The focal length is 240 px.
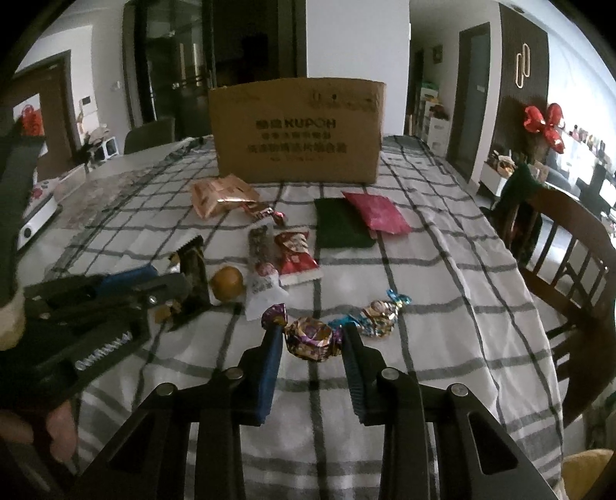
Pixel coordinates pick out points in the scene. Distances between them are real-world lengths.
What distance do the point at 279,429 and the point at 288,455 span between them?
17 mm

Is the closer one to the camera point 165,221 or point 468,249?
point 468,249

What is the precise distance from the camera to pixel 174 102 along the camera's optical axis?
4.324 feet

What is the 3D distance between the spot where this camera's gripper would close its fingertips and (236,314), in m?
0.064

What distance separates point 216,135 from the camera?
27.1cm

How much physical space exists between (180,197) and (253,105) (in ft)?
0.575

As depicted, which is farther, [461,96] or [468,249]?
[461,96]

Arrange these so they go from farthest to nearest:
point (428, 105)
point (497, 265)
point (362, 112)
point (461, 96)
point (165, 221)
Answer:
point (428, 105) > point (461, 96) > point (165, 221) > point (362, 112) > point (497, 265)

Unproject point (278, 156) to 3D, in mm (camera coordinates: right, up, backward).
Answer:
(-45, 146, -295)

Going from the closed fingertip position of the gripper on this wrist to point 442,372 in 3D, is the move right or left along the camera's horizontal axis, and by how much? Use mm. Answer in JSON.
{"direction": "right", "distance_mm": 83}

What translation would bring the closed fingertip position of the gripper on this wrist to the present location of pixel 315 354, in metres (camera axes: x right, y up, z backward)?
(0.001, -0.005, 0.023)

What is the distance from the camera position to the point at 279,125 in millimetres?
263

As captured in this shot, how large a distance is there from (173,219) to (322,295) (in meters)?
0.223

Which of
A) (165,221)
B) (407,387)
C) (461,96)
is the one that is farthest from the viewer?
(461,96)

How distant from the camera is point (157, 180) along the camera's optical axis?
1.274 ft

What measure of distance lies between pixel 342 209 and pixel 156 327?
0.692 ft

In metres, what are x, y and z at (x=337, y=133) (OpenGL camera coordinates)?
(0.033, 0.167, -0.267)

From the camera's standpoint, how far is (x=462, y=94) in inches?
81.48

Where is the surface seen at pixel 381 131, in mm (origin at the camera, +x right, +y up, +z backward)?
(90, 172, -262)

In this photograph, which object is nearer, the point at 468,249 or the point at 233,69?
the point at 468,249

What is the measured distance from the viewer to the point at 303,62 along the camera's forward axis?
100.2 cm

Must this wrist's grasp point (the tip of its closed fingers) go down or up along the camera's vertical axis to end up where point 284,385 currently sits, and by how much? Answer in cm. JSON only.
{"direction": "down", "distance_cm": 3.4}

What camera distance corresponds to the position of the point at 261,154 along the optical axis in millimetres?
293

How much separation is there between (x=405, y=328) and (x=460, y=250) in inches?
4.80

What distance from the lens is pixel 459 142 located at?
2442 mm

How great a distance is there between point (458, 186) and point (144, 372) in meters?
0.464

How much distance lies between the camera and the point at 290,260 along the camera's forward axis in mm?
180
